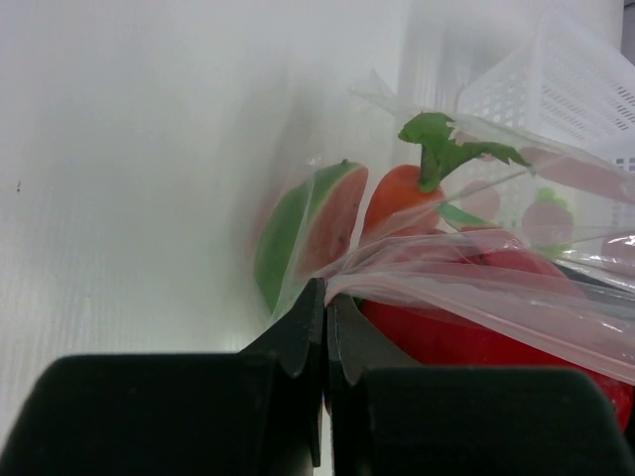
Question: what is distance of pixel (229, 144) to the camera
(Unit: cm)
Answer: ~26.1 cm.

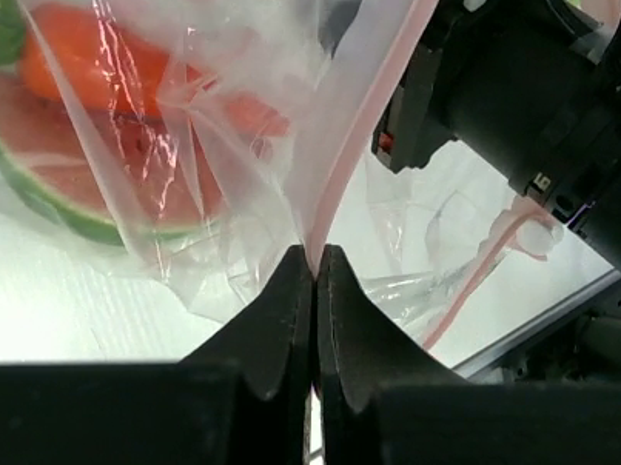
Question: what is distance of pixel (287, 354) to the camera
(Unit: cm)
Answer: ~8.3 cm.

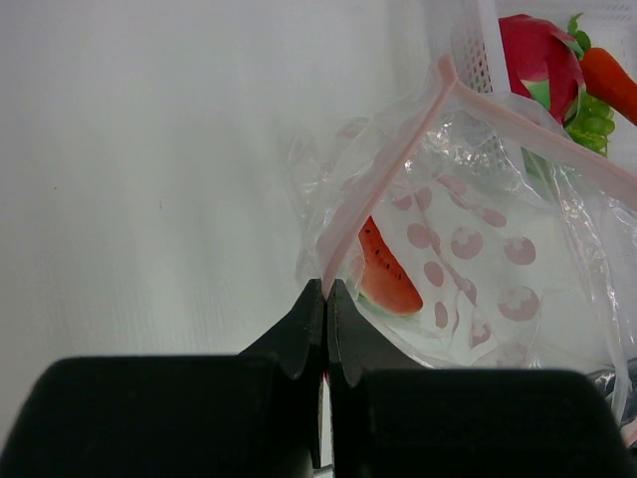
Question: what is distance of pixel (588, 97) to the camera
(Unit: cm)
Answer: ~44.5 cm.

